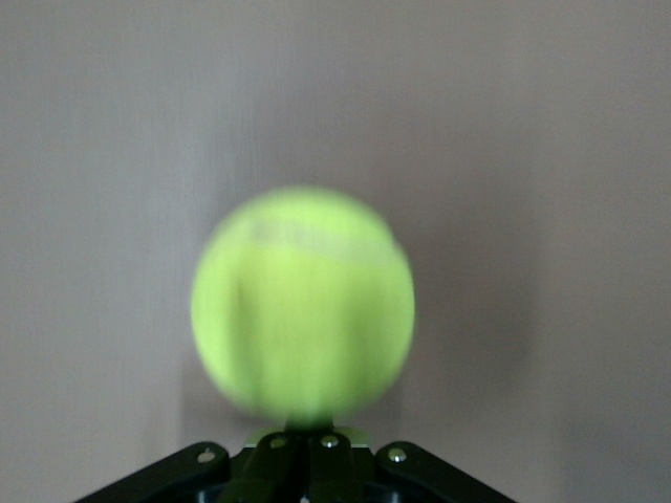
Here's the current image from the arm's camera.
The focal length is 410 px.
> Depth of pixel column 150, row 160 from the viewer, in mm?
about 144 mm
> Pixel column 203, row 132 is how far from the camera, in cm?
about 14.5 cm
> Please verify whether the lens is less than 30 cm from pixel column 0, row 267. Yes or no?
yes
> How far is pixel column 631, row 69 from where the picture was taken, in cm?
about 15.6 cm
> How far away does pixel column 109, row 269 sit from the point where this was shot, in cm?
about 14.6 cm
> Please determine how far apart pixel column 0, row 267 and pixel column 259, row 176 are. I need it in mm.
about 97 mm
